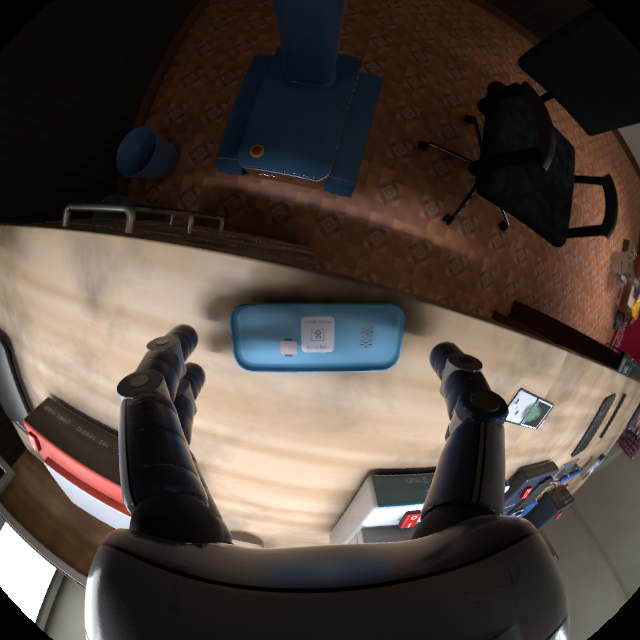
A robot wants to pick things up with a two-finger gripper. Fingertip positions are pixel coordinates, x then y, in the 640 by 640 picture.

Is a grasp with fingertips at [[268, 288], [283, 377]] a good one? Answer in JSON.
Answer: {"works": true}

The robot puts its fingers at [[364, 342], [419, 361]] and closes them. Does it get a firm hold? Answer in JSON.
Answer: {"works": true}

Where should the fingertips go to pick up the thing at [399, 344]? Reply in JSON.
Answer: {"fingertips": [[316, 382], [319, 282]]}

